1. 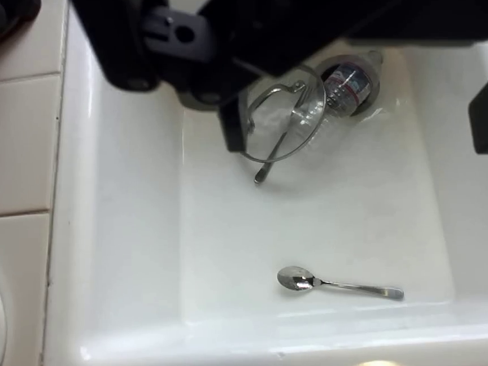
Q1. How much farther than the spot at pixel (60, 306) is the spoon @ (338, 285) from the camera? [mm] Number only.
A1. 53

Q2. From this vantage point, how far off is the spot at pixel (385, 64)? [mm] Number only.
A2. 350

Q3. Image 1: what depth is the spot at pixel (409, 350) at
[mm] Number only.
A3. 204

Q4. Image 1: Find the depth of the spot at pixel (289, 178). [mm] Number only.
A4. 343

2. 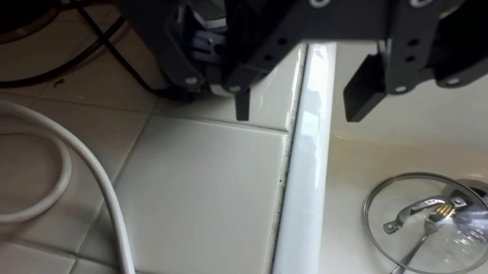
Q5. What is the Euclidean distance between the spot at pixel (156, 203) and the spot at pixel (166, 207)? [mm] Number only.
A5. 7

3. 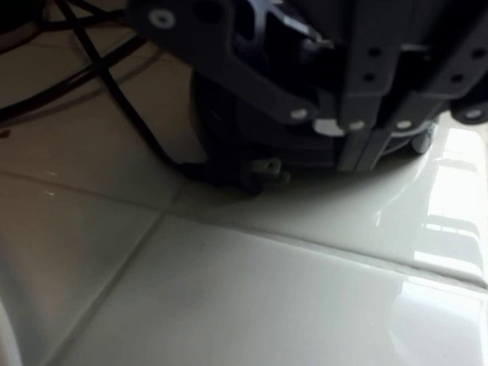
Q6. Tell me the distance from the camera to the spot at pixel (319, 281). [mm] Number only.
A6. 163

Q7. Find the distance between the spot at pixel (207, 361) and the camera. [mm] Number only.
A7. 147

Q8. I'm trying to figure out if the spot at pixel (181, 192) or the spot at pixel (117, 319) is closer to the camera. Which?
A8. spot at pixel (117, 319)

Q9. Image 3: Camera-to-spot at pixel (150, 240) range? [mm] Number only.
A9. 188

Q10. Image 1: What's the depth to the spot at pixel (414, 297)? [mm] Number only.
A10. 291

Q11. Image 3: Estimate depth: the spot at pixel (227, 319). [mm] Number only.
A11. 157

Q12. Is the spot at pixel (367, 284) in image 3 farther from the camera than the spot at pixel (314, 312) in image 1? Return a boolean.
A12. False

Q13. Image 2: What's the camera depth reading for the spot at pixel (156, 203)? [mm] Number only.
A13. 168

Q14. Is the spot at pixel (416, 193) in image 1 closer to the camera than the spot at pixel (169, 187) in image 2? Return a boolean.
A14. False

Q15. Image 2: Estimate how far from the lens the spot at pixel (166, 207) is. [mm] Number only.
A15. 166

